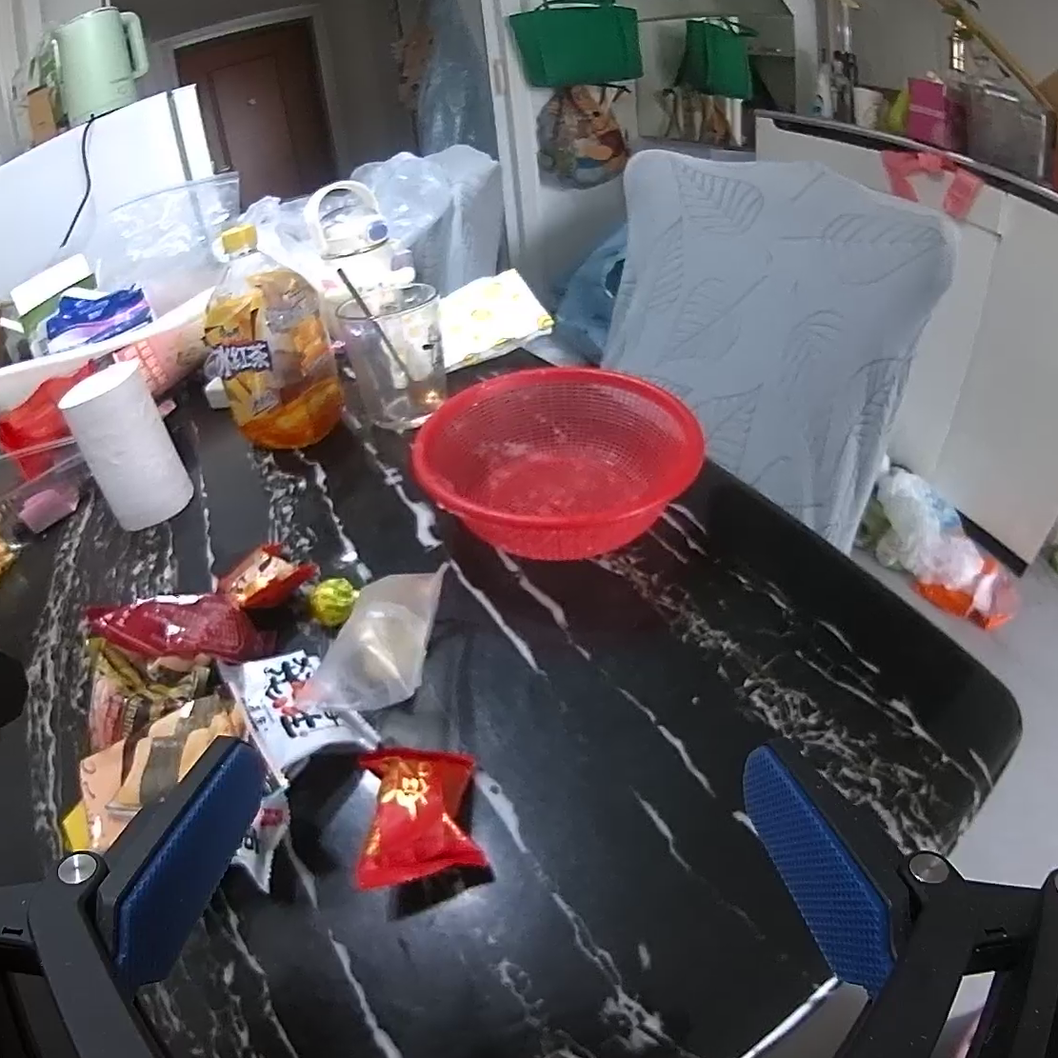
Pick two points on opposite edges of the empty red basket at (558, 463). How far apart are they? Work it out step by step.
Physical span ≈ 17.4 cm
Edge pixels: (409, 463), (705, 463)
Apparent span = 705 − 409 = 296 px
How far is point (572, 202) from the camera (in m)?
1.845
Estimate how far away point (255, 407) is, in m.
0.456
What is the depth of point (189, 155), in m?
0.771
